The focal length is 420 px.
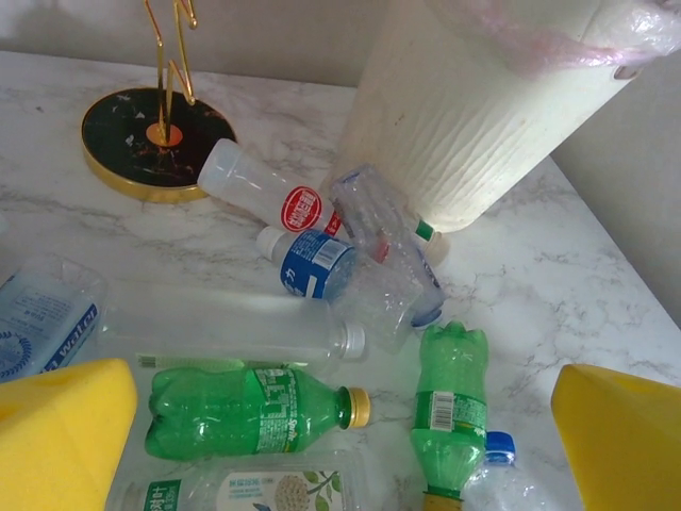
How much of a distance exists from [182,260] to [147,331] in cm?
10.4

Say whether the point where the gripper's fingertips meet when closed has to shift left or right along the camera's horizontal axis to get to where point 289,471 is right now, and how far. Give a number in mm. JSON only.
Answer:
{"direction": "left", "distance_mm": 33}

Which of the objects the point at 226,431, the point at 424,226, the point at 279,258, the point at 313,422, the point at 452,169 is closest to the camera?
the point at 226,431

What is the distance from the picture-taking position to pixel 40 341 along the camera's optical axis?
0.862ft

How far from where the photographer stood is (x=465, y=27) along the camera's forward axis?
1.089 feet

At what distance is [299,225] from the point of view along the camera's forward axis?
407mm

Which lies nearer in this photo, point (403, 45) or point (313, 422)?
point (313, 422)

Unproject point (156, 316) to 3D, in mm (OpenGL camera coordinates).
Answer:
(-134, -46, -304)

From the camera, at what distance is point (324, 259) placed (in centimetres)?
36.1

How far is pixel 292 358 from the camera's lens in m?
0.323

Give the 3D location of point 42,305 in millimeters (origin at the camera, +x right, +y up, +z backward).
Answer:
(-197, -34, -273)

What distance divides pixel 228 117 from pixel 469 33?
0.306 meters

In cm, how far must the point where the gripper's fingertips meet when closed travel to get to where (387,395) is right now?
30.9

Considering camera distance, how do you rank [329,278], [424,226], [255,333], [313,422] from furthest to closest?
[424,226], [329,278], [255,333], [313,422]

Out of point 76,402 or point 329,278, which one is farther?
point 329,278

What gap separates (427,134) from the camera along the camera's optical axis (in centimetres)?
41.4

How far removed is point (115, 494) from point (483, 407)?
0.275 metres

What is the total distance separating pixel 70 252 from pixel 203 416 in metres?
0.197

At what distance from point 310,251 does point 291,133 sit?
23.8 cm

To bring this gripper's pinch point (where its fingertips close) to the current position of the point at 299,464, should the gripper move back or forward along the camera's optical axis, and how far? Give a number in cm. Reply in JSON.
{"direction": "forward", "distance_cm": 17.9}

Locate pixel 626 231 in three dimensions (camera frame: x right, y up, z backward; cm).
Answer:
(49.1, 3.8, -70.5)

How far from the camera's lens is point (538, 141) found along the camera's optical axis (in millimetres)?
400

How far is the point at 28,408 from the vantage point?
2.72 inches

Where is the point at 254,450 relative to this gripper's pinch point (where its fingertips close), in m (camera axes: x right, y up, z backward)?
(-0.058, -0.104, -0.185)

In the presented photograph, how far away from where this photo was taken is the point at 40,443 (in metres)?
0.066

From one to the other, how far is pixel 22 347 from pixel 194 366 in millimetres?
105

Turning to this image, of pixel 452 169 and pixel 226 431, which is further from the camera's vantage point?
pixel 452 169
